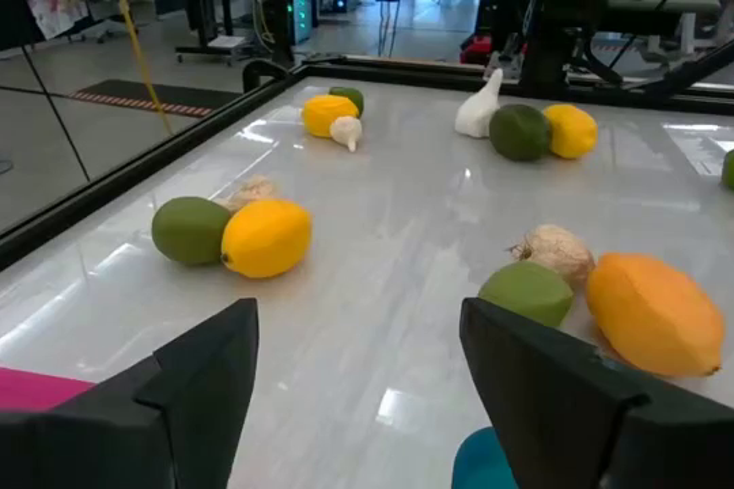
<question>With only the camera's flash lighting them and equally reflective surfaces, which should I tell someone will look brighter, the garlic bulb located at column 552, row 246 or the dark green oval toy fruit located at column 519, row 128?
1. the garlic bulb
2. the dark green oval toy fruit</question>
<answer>1. the garlic bulb</answer>
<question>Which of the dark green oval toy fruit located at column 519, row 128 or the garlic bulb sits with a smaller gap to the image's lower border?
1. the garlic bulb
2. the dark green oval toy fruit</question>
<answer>1. the garlic bulb</answer>
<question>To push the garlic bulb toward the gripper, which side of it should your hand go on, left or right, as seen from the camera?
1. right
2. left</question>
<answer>1. right</answer>
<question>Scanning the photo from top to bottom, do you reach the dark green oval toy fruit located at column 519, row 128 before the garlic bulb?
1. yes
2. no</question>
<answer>1. yes</answer>
